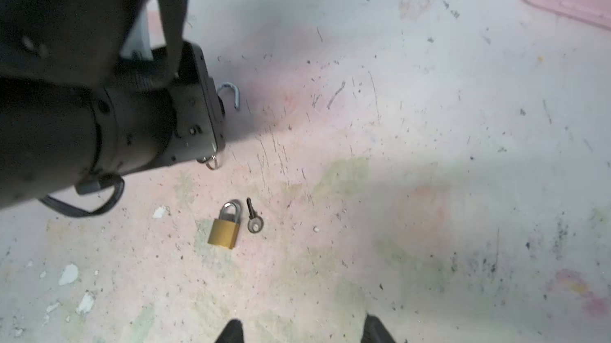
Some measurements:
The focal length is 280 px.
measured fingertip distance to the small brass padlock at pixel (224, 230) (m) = 0.139
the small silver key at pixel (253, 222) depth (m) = 0.226
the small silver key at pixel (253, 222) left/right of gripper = left
